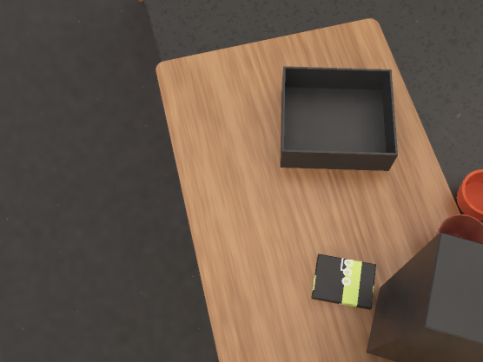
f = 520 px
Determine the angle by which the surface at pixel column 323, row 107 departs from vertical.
approximately 90°

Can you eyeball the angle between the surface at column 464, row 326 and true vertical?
approximately 90°

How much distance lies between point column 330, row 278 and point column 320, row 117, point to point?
approximately 0.168 metres

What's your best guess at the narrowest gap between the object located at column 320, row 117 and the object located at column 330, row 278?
approximately 0.089 metres

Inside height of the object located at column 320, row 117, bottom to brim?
approximately 0.034 metres

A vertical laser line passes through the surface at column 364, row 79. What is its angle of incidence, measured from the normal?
approximately 90°

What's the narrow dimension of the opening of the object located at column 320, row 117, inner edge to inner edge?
approximately 0.091 metres

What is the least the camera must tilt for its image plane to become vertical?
approximately 67°

